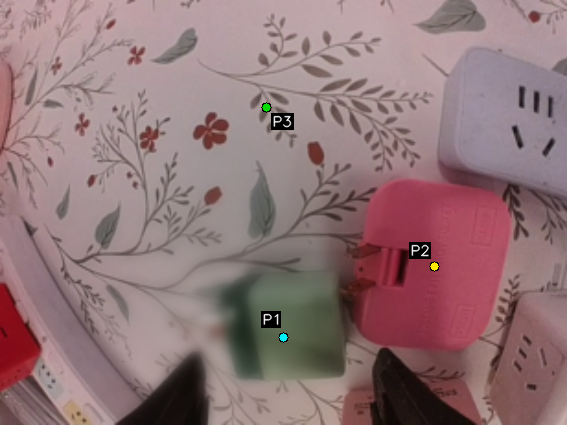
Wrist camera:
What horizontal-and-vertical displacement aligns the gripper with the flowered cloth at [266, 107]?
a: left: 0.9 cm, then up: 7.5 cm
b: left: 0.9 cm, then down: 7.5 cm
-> a
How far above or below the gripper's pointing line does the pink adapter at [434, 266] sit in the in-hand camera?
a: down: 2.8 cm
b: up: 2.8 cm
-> b
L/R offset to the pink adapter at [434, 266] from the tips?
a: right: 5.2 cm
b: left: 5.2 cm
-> a
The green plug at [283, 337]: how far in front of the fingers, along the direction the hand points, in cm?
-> 1.2 cm
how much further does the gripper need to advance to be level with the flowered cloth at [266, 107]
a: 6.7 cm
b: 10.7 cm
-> a
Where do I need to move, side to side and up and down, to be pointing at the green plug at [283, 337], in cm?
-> left: 0.1 cm, then up: 0.2 cm
